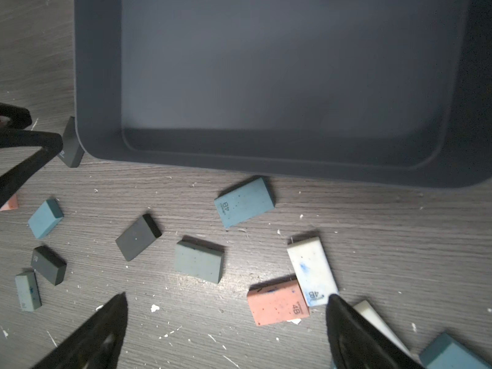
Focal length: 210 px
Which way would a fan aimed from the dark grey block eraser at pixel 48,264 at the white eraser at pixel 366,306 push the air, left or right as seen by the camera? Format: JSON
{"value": "right"}
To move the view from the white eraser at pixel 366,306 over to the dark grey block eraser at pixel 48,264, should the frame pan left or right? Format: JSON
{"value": "left"}
